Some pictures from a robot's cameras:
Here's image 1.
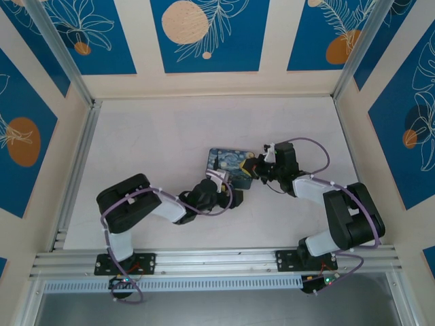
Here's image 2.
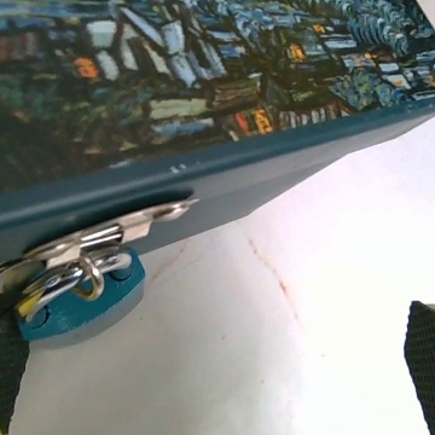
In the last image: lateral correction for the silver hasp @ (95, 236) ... left
